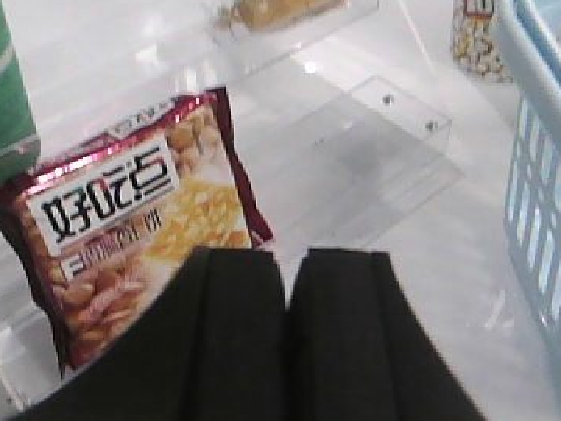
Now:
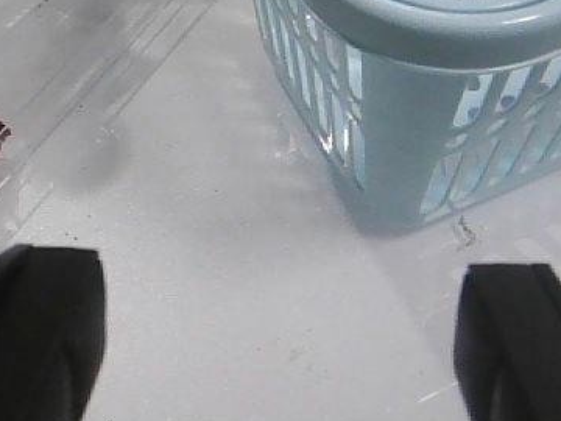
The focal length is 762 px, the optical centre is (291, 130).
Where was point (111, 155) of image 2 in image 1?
hidden
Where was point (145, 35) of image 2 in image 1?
[398, 189]
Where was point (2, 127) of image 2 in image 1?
[271, 235]
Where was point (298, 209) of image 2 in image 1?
[511, 384]
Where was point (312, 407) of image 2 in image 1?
out of view
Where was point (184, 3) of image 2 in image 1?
[435, 171]
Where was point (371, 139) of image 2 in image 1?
out of view
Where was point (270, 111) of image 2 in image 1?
[498, 286]
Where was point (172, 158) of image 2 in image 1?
hidden
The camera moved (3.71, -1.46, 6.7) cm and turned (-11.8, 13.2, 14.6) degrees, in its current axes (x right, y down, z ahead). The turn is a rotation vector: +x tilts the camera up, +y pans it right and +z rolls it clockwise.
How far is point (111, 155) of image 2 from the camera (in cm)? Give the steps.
Same point in image 1: hidden, so can't triangulate
Estimated depth ≈ 43.3 cm
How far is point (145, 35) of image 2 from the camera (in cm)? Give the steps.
Same point in image 1: (398, 189)
Lens distortion: small
With the camera's turn undone = (398, 189) rotated by (11.8, -13.2, -14.6) degrees = (214, 26)
Shift in x = 214 - 145 = 69 px
Pixels from centre = 214 - 291 = -77 px
Depth = (focal length · move right - pixels from centre · move ahead) / shift = (762 · 3.71 - (-77) · 6.7) / 69 = (2827.02 - (-515.9)) / 69 = 3342.92 / 69 = 48.4 cm
